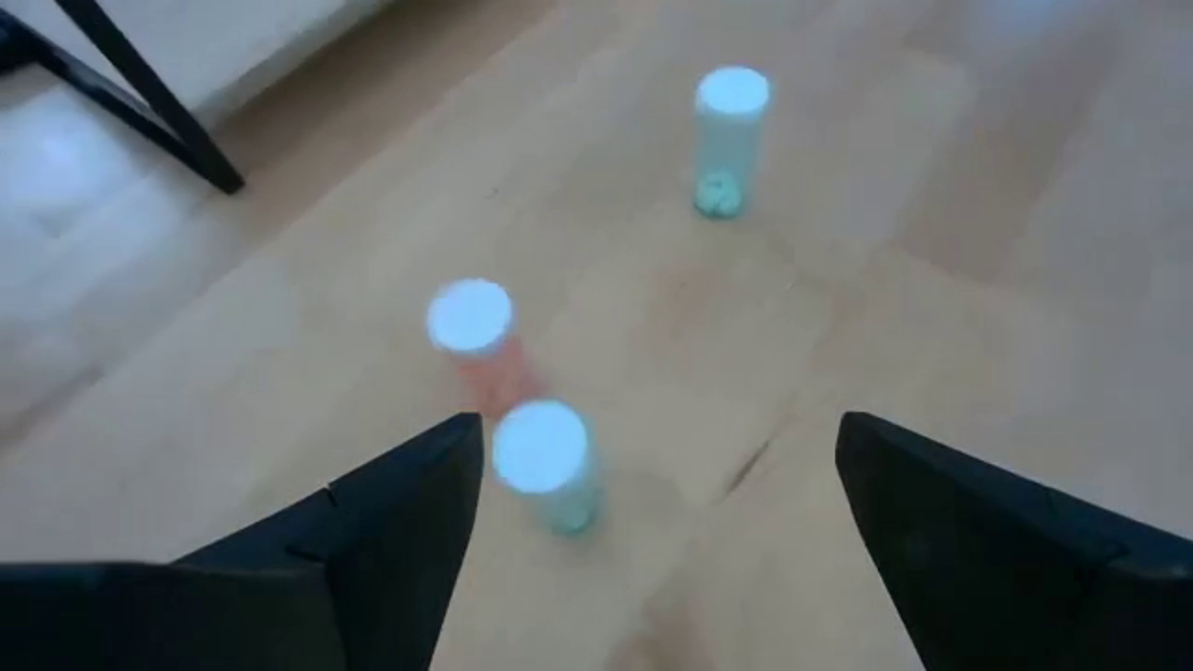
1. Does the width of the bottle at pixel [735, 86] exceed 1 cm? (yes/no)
yes
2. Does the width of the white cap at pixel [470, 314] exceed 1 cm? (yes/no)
yes
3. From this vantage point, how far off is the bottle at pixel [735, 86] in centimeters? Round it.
approx. 23 cm
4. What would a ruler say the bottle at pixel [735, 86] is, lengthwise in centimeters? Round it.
approx. 6 cm
